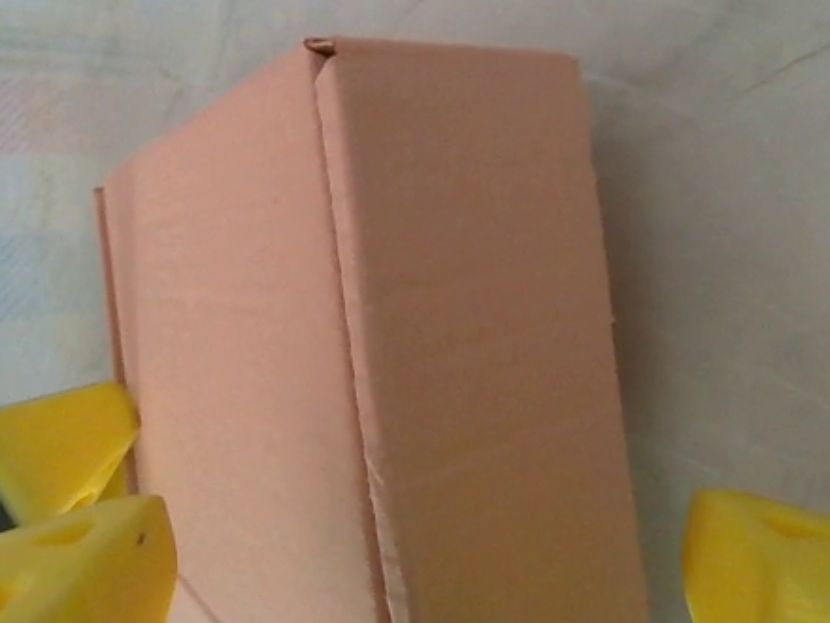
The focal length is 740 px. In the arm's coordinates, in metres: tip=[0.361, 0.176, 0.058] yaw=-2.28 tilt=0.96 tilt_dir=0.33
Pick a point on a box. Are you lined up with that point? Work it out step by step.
Box: at (357, 267)
Going straight down, the gripper lands at: (425, 531)
Offset right in the picture ≈ 0.003 m
Offset up in the picture ≈ 0.034 m
Picture right, in the arm's axes = (cos(yaw), sin(yaw)) = (cos(-2.28), sin(-2.28)) = (-0.651, -0.759)
Picture up, in the arm's axes = (-sin(yaw), cos(yaw)) = (0.759, -0.651)
Move = offset right · picture right + offset up · picture up = 0.003 · (-0.651, -0.759) + 0.034 · (0.759, -0.651) = (0.024, -0.024) m
Goal = tip + move = (0.361, 0.176) + (0.024, -0.024) = (0.385, 0.152) m
Length of the move = √(0.024² + (-0.024)²) = 0.034 m
Lined up (within 0.02 m)? 0.034 ≥ 0.02, so no
